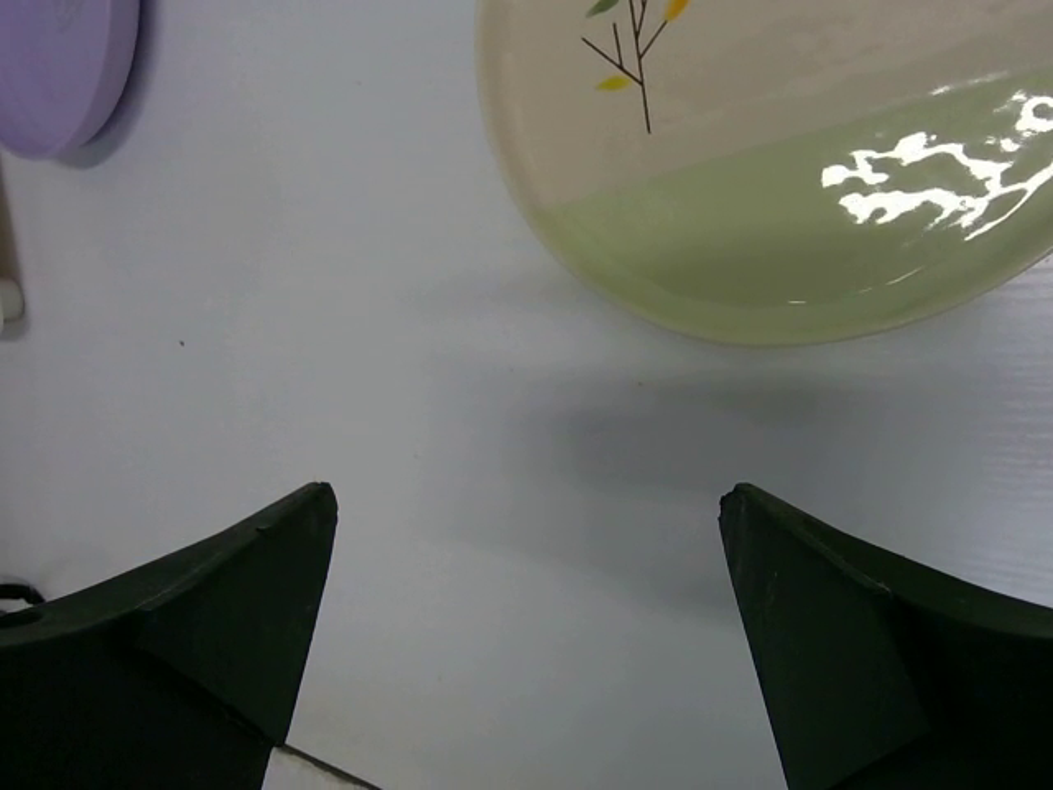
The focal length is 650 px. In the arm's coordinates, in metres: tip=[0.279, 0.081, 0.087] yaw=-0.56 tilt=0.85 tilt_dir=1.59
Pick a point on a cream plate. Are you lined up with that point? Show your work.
Cream plate: pixel (762, 171)
Where the gripper would land if lowered vertically: (678, 419)
Error right in the picture ≈ 0.026 m
Error up in the picture ≈ 0.083 m
Picture right, in the arm's axes = (cos(yaw), sin(yaw)) = (cos(-0.56), sin(-0.56)) = (0.847, -0.531)
Picture up, in the arm's axes = (-sin(yaw), cos(yaw)) = (0.531, 0.847)
Move = error right × picture right + error up × picture up = 0.026 × (0.847, -0.531) + 0.083 × (0.531, 0.847) = (0.066, 0.056) m
Target = tip + move = (0.279, 0.081) + (0.066, 0.056) = (0.345, 0.137) m
Length of the move = √(0.066² + 0.056²) = 0.087 m
Lined up (within 0.02 m)? 0.087 ≥ 0.02, so no
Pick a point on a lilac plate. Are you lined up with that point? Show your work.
Lilac plate: pixel (68, 50)
Where the gripper would land if lowered vertically: (678, 419)
Error right in the picture ≈ -0.380 m
Error up in the picture ≈ 0.189 m
Picture right, in the arm's axes = (cos(yaw), sin(yaw)) = (cos(-0.56), sin(-0.56)) = (0.847, -0.531)
Picture up, in the arm's axes = (-sin(yaw), cos(yaw)) = (0.531, 0.847)
Move = error right × picture right + error up × picture up = -0.380 × (0.847, -0.531) + 0.189 × (0.531, 0.847) = (-0.222, 0.362) m
Target = tip + move = (0.279, 0.081) + (-0.222, 0.362) = (0.057, 0.443) m
Length of the move = √((-0.222)² + 0.362²) = 0.425 m
Lined up (within 0.02 m)? 0.425 ≥ 0.02, so no
